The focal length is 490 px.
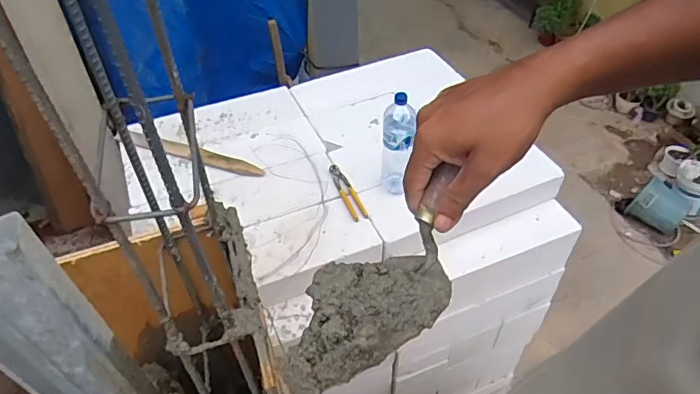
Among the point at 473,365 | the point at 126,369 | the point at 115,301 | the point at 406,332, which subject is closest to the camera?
the point at 406,332

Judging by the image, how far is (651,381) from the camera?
26.8 centimetres

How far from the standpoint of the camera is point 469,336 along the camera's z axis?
5.199 feet

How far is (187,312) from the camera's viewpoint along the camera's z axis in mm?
665

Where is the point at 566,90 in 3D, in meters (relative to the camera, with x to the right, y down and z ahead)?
(0.167, -0.082, 0.374)

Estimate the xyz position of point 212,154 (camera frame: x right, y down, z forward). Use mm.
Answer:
(-410, -126, 1447)

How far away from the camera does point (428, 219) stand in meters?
0.428

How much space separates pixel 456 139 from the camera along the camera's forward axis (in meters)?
0.387

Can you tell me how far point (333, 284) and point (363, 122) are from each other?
48.55 inches

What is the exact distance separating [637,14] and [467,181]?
0.179 m

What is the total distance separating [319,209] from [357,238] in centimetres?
14.6

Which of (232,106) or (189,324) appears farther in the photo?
(232,106)

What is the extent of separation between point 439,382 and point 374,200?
0.891m

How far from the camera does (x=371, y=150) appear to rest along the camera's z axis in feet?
4.878

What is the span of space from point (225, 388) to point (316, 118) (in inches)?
39.03

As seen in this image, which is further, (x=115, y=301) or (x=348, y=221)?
(x=348, y=221)

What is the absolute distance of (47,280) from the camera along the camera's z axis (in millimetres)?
358

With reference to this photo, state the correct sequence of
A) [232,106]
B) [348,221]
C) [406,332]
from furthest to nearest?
[232,106], [348,221], [406,332]

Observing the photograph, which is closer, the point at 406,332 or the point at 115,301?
the point at 406,332

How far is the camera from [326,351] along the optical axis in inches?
14.80

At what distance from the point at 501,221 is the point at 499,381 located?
948 millimetres

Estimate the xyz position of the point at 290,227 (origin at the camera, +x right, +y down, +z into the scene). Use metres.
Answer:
(-0.160, 0.081, 1.303)

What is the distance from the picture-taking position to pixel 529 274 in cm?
146.0
